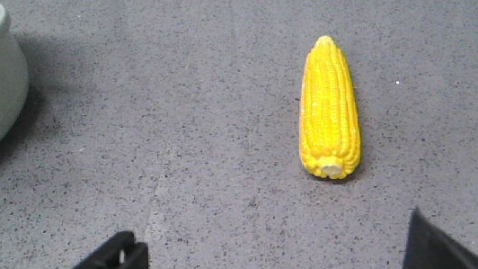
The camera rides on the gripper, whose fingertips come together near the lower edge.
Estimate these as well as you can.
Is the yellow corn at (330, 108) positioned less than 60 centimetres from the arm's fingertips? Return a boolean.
true

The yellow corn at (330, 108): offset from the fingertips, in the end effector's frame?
5.0 centimetres to the right, 3.7 centimetres down, 26.3 centimetres forward

